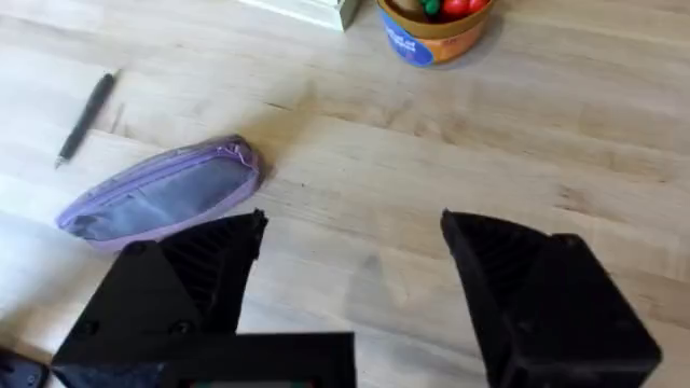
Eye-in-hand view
What depth would a depth sensor at the camera report for the purple bag at column 162, row 194? Give it in millimeters. Leave out the unit.
=> 433
Depth estimate for point column 286, row 188, please. Give it in millimeters. Leave out the unit.
=> 486
What's the camera depth reading for point column 51, row 276? Give it in millimeters. Leave out the unit.
=> 498
Depth estimate for point column 60, row 269, please. Give it in millimeters. Leave out the unit.
=> 498
Estimate the distance that separates point column 390, row 193 and the purple bag at column 162, row 194. Give it in millimeters. Leave out the unit.
=> 257
Please tell me the depth of point column 396, row 286 as seen from the camera. Give it in millimeters. Leave out the unit.
=> 443
